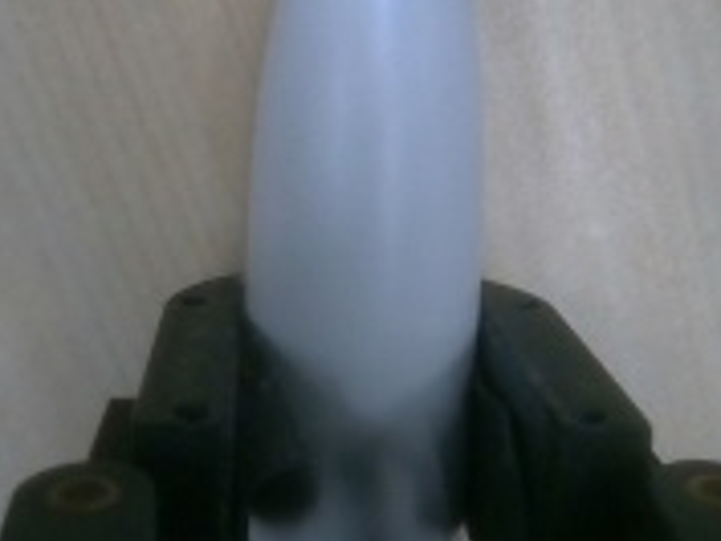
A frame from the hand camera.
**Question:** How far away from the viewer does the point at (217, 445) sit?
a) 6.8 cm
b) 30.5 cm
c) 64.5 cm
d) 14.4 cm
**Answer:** a

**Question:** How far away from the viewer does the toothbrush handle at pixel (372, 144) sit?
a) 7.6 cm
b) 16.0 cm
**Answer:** a

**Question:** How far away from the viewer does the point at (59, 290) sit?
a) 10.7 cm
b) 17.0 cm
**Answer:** a

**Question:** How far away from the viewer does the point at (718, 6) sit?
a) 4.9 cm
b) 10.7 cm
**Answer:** b

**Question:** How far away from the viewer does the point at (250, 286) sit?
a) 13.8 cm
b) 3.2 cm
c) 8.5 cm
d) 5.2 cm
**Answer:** c

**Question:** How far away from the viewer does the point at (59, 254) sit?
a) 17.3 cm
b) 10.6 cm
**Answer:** b

